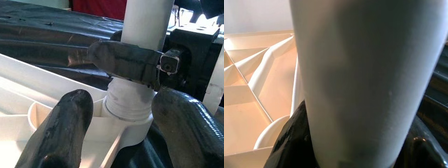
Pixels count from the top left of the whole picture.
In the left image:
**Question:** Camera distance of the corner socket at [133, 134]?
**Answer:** 7.0 inches

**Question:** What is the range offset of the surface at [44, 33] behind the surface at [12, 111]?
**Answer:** 8.5 inches

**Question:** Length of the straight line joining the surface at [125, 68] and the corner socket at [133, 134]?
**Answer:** 2.8 inches

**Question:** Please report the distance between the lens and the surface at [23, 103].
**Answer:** 7.2 inches

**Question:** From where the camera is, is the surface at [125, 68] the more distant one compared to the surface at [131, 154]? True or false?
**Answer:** false

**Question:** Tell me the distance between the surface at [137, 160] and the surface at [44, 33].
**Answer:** 13.3 inches

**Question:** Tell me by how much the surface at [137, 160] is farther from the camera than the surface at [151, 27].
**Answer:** 1.5 inches

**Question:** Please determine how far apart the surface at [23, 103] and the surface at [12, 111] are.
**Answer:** 0.7 inches

